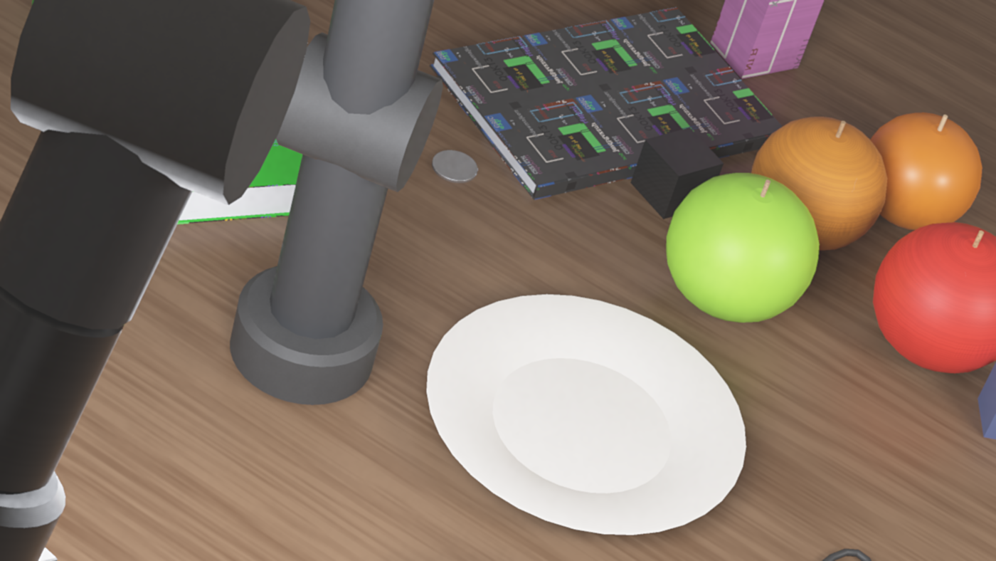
Less than 300cm from the camera: is that where point (724, 461) is?
yes

Between the plate at (586, 414) and the book at (600, 98), how far is it, in cm?
26

What's the distance to the plate at (586, 414) from the camera position, in cm?
129

From this vantage point, how far off is the coin at (454, 166), in cm?
142

Is the book at (600, 98) out past 200cm from the camera?
no

Would you say the cube at (673, 169) lies more than 60cm from where the camera is?
yes

Length of the straight line joining the cube at (673, 169) and the coin at (454, 166), in cm?
12

